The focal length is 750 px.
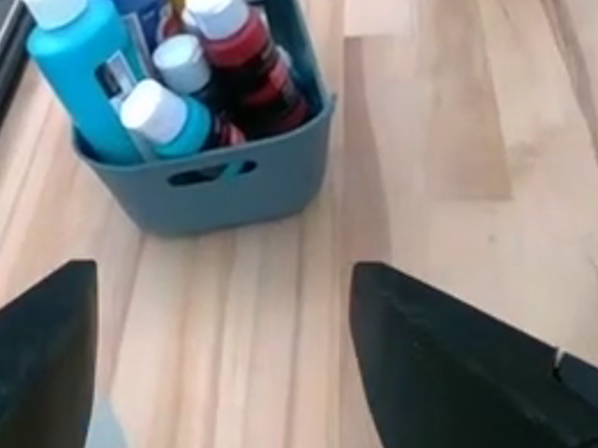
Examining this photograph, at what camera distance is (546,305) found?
0.40 metres

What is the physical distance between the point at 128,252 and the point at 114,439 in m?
0.16

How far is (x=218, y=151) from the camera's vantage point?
1.238 ft

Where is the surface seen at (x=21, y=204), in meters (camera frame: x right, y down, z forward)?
(-0.184, -0.012, 0.474)

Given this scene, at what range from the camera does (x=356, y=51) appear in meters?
0.53

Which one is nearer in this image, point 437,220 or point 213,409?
point 213,409

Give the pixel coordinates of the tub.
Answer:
(202,165)

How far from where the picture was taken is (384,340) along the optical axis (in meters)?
0.10

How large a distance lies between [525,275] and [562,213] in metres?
0.05

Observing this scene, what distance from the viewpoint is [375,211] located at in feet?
1.45

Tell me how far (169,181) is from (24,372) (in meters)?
0.33

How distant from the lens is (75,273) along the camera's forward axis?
98 mm

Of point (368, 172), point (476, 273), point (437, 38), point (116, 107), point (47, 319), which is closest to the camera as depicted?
point (47, 319)

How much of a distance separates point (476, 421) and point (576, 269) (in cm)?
35.4

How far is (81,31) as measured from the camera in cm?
34.6

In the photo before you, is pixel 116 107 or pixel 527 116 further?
pixel 527 116

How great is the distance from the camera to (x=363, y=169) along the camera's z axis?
46.3cm

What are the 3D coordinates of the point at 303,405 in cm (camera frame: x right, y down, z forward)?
(0.0, 8.7, 37.5)
